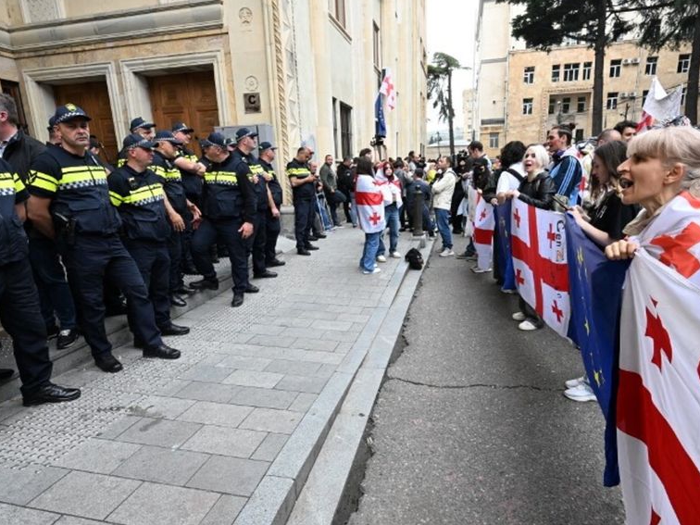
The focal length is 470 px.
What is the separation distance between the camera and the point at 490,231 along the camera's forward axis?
6983 millimetres

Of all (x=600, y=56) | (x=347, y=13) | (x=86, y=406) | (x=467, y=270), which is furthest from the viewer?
(x=600, y=56)

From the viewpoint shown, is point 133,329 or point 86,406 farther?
point 133,329

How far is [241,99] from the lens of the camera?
33.7ft

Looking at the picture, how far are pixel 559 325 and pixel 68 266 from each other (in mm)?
4098

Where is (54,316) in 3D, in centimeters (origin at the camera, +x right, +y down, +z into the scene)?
(-288, 53, 465)

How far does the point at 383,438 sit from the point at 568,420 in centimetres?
133

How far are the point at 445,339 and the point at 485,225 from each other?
8.46 ft

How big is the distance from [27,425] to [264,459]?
1.76m

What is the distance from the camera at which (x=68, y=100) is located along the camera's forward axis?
11363 millimetres

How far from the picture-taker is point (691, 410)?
55.2 inches

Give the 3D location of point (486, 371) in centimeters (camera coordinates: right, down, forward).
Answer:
(123, 98, 420)

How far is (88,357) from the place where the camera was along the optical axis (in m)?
4.30

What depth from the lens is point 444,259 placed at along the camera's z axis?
9.17 m

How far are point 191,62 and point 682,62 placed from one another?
63118 mm

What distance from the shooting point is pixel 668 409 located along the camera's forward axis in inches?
61.9

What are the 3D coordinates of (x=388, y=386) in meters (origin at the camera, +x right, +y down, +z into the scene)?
(0.34, 1.08, 4.07)

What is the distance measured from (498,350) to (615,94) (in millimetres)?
64111

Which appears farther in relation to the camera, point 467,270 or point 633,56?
point 633,56

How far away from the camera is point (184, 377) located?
13.1ft

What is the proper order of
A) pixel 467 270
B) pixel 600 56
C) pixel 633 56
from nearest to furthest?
pixel 467 270 < pixel 600 56 < pixel 633 56

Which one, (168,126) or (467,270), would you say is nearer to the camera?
(467,270)

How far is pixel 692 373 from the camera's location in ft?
4.61
